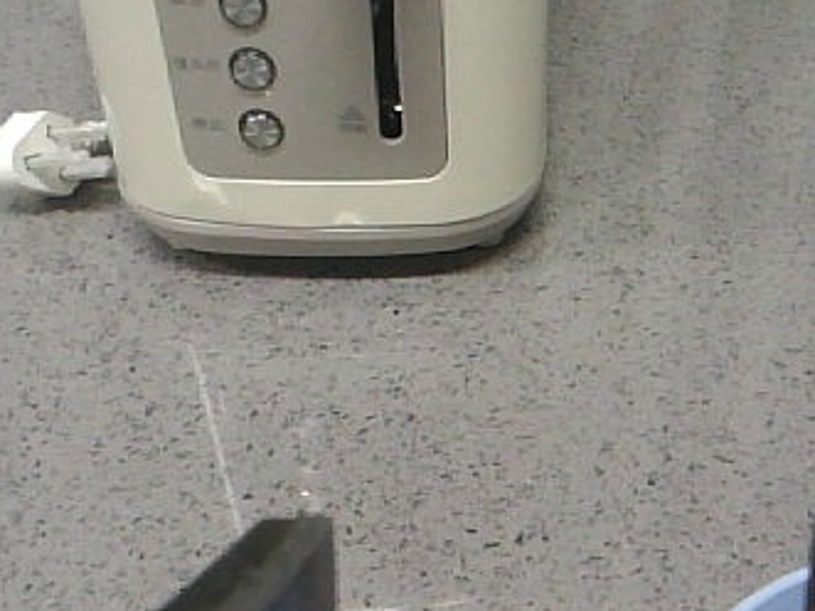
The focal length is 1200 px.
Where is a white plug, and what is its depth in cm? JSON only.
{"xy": [45, 153], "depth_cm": 44.1}
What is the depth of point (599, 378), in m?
0.387
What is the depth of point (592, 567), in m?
0.326
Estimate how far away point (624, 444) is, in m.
0.363
